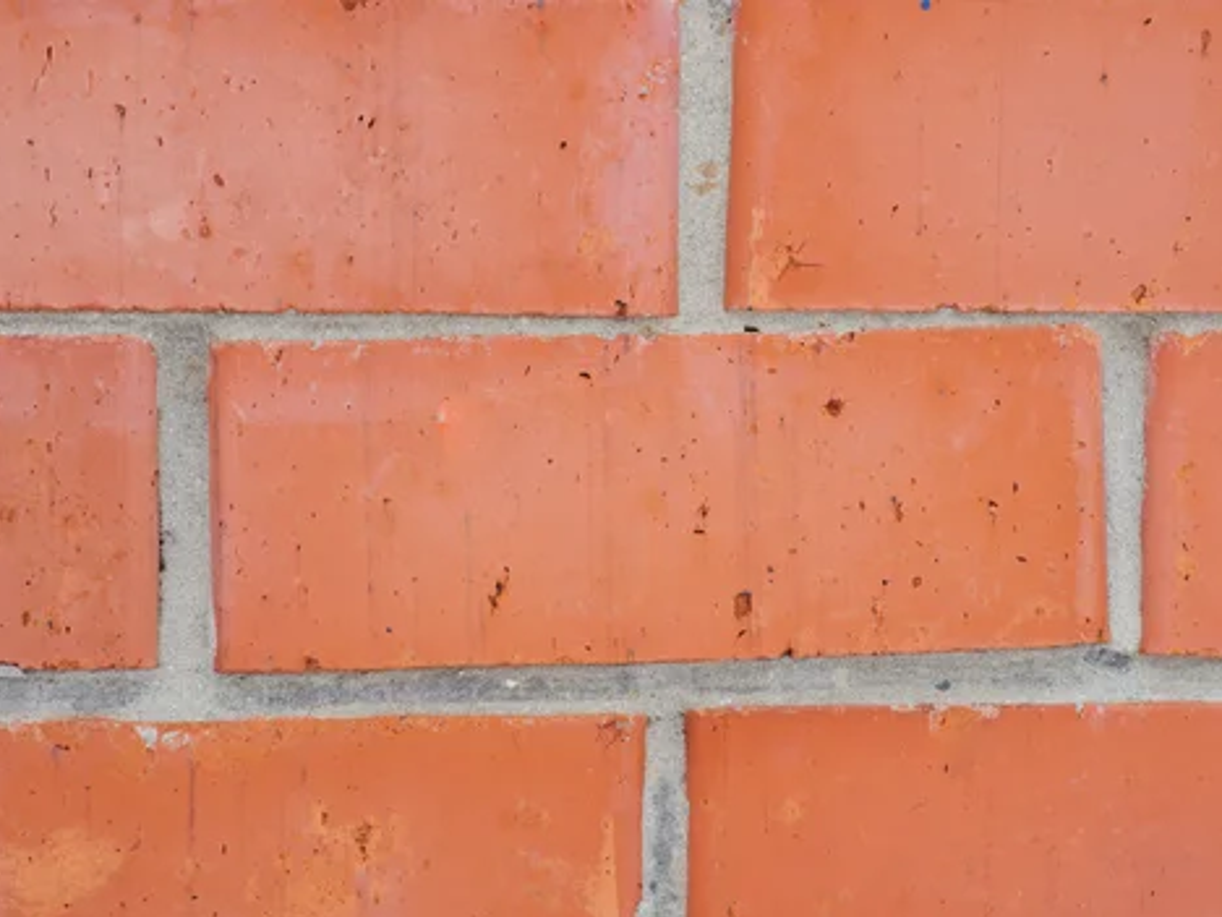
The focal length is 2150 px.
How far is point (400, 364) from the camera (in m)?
0.598
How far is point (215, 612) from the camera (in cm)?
60.4
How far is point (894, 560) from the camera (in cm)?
60.8
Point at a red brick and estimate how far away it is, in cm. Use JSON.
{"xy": [651, 495], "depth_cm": 60.3}
